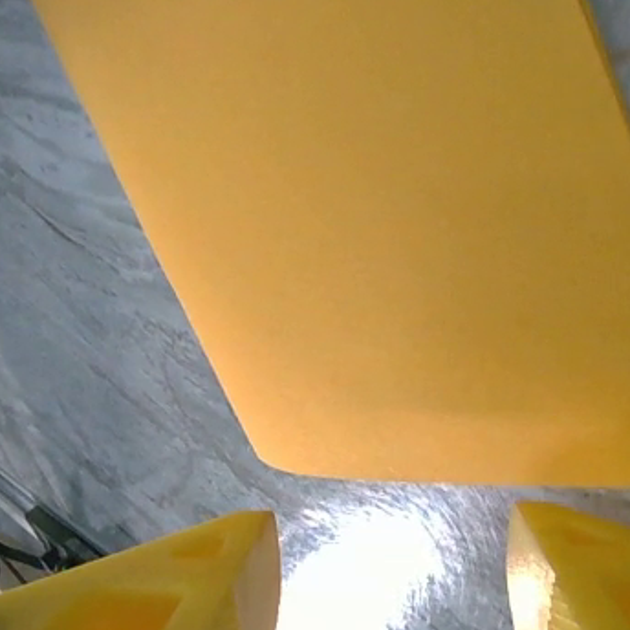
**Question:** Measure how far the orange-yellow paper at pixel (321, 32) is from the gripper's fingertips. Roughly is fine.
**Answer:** 0.07 m

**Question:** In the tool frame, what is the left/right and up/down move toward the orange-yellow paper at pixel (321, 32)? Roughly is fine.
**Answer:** left by 0.01 m, up by 0.06 m

